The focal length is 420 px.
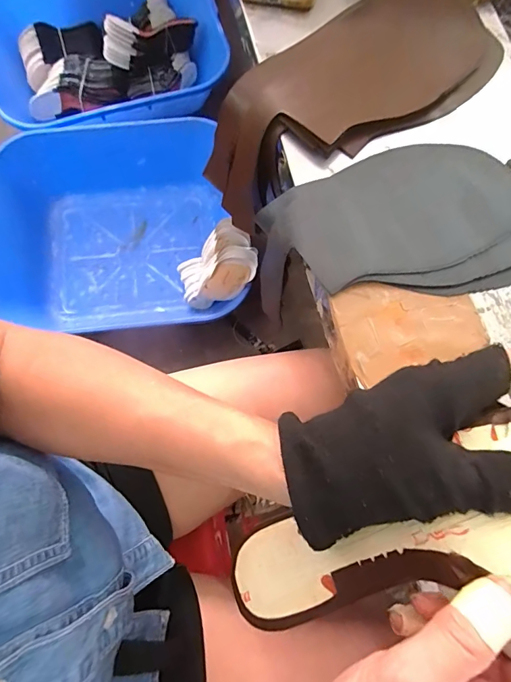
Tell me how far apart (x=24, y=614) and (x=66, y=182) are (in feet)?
3.786

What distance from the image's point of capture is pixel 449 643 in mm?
153

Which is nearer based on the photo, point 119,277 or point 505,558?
point 505,558

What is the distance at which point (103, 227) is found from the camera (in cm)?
113.0

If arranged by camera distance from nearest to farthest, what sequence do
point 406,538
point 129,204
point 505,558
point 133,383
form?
1. point 505,558
2. point 406,538
3. point 133,383
4. point 129,204

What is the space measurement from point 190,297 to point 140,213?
309 mm

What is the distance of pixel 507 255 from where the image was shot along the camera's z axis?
0.337 m

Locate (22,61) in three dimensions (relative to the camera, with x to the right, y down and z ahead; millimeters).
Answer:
(-662, -794, 1195)

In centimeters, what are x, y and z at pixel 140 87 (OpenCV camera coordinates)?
(-33.3, -73.4, 122.2)

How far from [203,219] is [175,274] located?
16.3cm

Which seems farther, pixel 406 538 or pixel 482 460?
pixel 406 538

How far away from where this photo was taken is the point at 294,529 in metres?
0.247

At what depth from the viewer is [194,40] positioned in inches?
45.73

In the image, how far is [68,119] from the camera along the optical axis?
41.00 inches

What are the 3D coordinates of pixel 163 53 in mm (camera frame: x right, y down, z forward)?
(-255, -791, 1161)

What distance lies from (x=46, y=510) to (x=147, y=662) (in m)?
0.183

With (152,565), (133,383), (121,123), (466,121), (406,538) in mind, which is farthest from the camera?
(121,123)

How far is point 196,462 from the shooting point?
0.716 feet

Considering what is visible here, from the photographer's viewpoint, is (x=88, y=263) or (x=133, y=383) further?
(x=88, y=263)

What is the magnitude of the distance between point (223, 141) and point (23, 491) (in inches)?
14.34

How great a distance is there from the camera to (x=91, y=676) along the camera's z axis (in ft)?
0.689

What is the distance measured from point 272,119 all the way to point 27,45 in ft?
4.049

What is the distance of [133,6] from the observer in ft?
4.025
